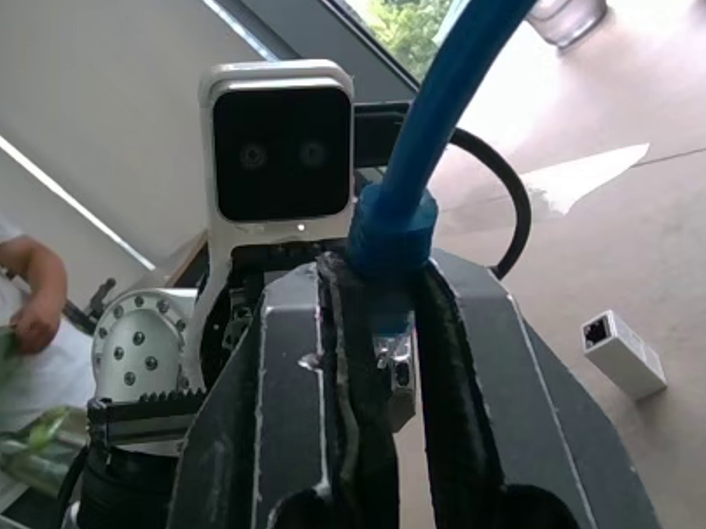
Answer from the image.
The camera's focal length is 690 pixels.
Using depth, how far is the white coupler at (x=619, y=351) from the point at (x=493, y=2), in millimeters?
distance from the white coupler at (x=619, y=351) to the point at (x=493, y=2) is roughly 262 mm
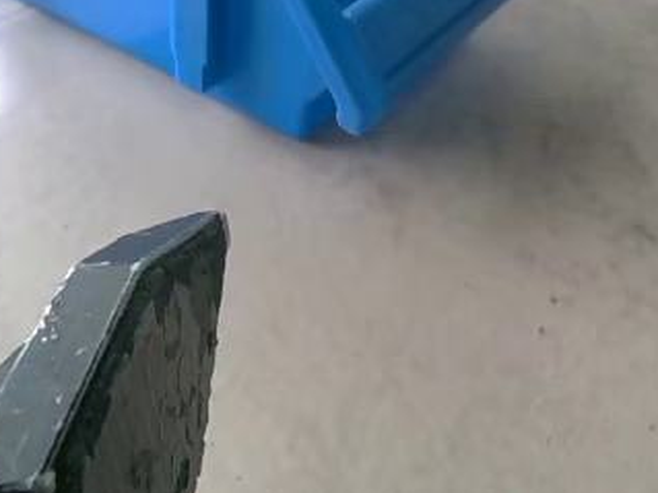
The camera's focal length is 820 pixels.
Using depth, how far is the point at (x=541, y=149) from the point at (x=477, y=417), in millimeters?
distance from the point at (x=541, y=149) to the point at (x=477, y=417) is roughly 101 mm
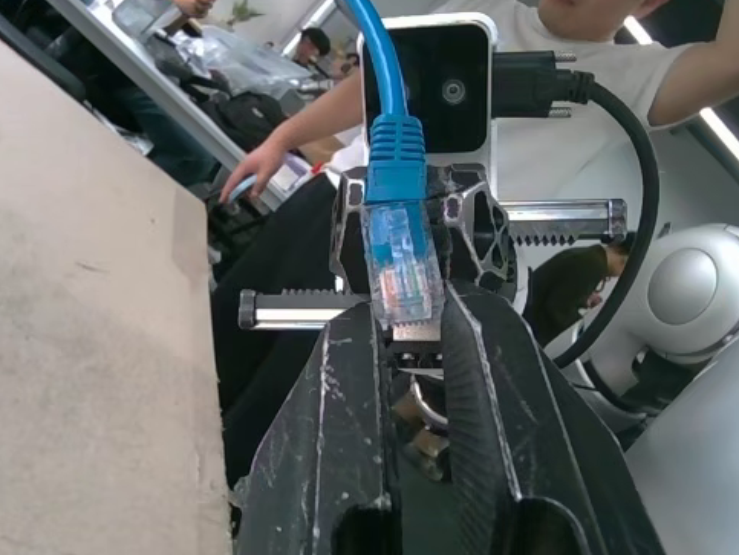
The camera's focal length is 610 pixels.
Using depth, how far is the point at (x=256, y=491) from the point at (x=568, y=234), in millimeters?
distance from the point at (x=256, y=491) to the point at (x=568, y=234) is roughly 175 mm
